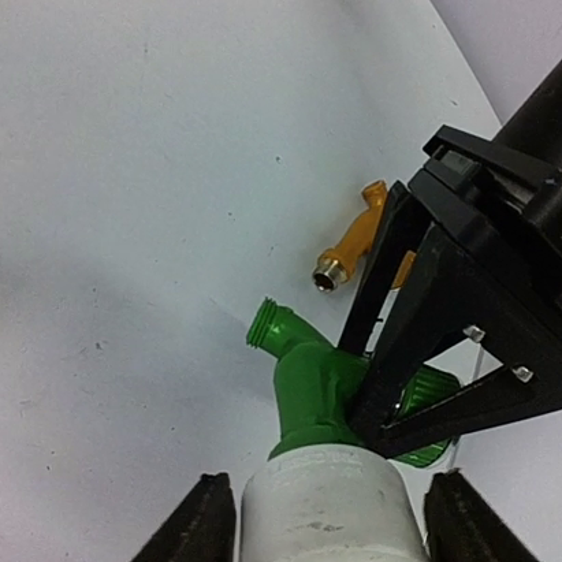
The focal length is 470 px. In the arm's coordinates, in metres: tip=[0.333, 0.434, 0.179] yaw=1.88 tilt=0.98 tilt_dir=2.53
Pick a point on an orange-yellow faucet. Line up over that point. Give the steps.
Orange-yellow faucet: pixel (337, 263)
Where the gripper would land: (66, 378)
Gap right in the image ≈ 0.182 m
Gap up in the image ≈ 0.064 m
Image right, in the arm's axes = (cos(yaw), sin(yaw)) = (cos(1.88), sin(1.88)) = (-0.304, 0.953)
Image up, in the arm's axes = (-sin(yaw), cos(yaw)) = (-0.953, -0.304)
Move = gap right * image right + gap up * image up = 0.182 * (-0.304, 0.953) + 0.064 * (-0.953, -0.304) = (-0.116, 0.154) m
New position = tip + move = (0.333, 0.434) + (-0.116, 0.154) = (0.217, 0.588) m
Distance to move = sqrt((-0.116)^2 + 0.154^2) = 0.193 m
Already lined up (within 0.02 m)? 0.193 >= 0.02, so no
